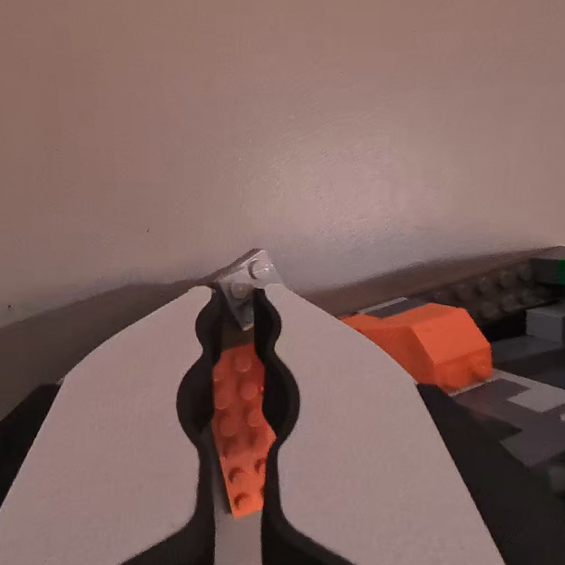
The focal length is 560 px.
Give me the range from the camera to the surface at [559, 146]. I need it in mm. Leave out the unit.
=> 189
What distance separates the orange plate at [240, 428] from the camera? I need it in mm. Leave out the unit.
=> 149
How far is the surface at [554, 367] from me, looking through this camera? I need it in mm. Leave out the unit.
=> 149
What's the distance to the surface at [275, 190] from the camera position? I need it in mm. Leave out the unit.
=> 151
